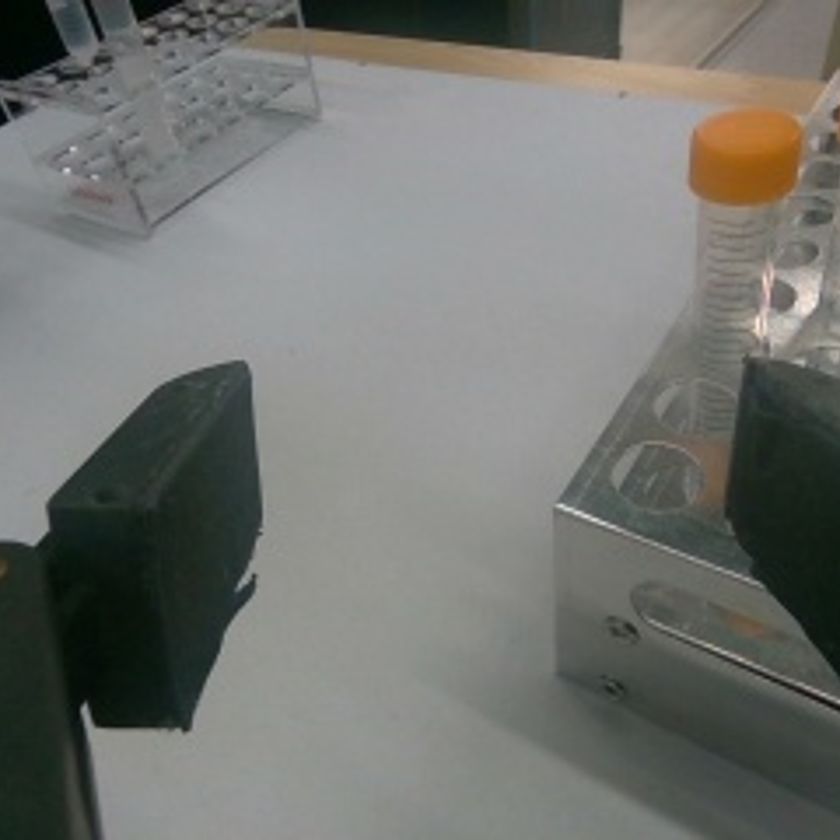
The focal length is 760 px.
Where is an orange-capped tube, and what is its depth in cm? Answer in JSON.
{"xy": [747, 141], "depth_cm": 14.5}
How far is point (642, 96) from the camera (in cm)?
45.8
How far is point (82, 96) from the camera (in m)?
0.366
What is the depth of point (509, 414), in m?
0.281
